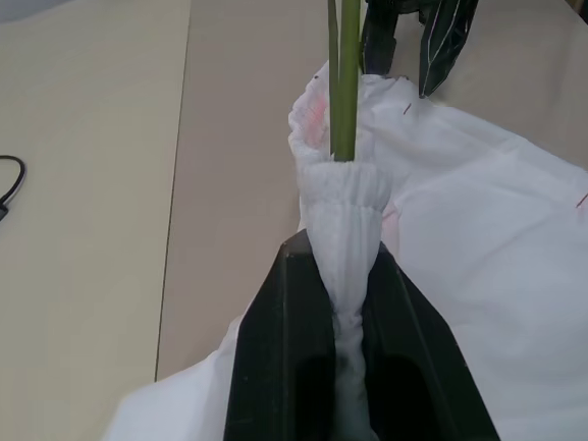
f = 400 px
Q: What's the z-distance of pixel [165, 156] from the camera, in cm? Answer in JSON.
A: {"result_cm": 37.9}
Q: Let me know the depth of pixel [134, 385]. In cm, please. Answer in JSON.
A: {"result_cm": 26.5}
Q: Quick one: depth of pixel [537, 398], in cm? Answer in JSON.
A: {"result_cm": 20.3}
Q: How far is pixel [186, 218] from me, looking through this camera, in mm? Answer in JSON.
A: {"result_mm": 326}
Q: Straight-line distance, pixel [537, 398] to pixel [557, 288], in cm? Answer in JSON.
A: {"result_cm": 6.3}
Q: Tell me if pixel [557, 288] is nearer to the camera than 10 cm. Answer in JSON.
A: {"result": false}
